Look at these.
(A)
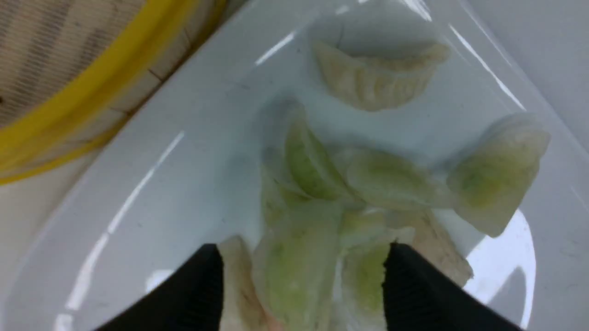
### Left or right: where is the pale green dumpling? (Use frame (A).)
right

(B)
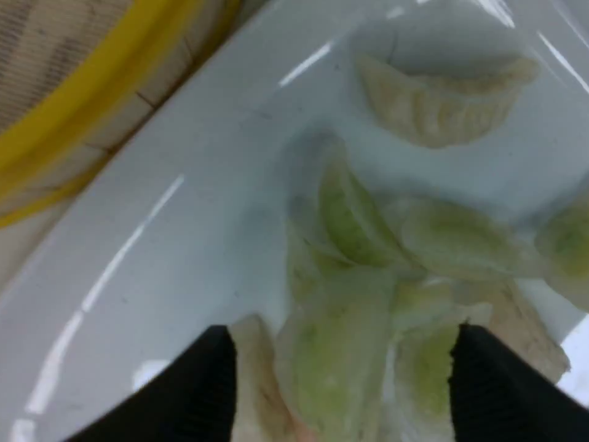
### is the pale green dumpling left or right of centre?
right

